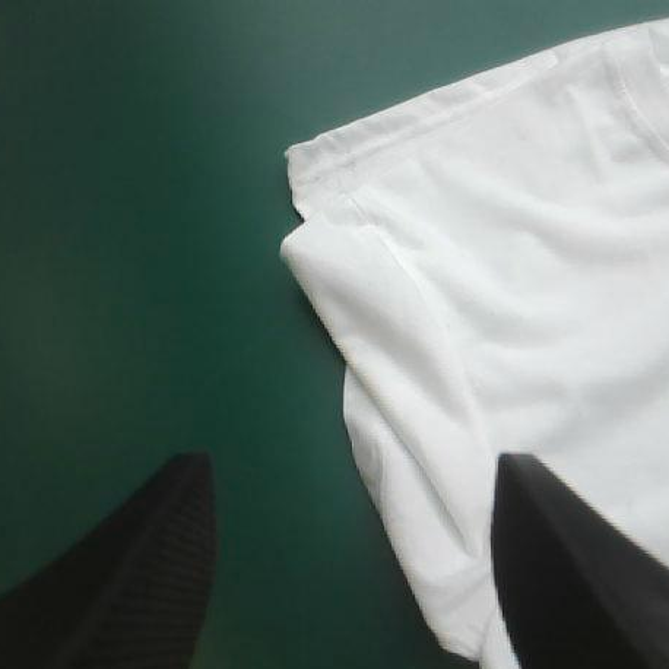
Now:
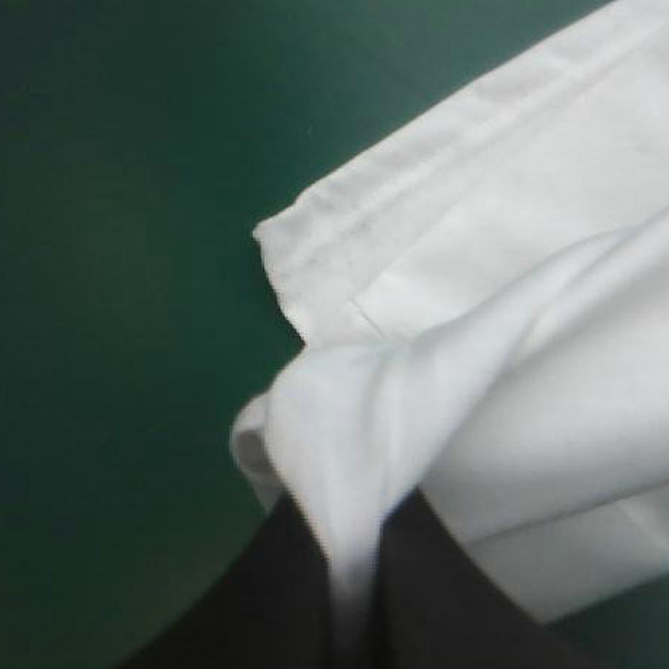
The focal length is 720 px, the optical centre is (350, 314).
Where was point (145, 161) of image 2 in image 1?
[213, 234]
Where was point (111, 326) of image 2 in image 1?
[184, 343]
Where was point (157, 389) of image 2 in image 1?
[216, 387]
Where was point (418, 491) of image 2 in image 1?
on the gripper
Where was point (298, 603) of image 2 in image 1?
on the gripper
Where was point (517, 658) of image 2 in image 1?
on the gripper
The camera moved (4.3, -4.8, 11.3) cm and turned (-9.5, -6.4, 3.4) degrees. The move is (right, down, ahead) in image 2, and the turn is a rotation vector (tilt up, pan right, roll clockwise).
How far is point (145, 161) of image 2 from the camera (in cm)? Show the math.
Match in image 1: (213, 234)
Lens distortion: small
Corrected for the turn = (213, 234) rotated by (9.5, 6.4, -3.4) degrees = (284, 118)
Parallax in x = 284 - 145 = 139 px
Pixels from centre = 284 - 350 = -66 px
Depth = (focal length * move right - pixels from centre * move ahead) / parallax = (720 * 4.3 - (-66) * 11.3) / 139 = (3096 - (-745.8)) / 139 = 3841.8 / 139 = 27.6 cm
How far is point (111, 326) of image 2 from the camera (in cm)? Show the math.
Match in image 1: (184, 343)
Lens distortion: small
Corrected for the turn = (184, 343) rotated by (9.5, 6.4, -3.4) degrees = (265, 231)
Parallax in x = 265 - 111 = 154 px
Pixels from centre = 265 - 350 = -85 px
Depth = (focal length * move right - pixels from centre * move ahead) / parallax = (720 * 4.3 - (-85) * 11.3) / 154 = (3096 - (-960.5)) / 154 = 4056.5 / 154 = 26.3 cm
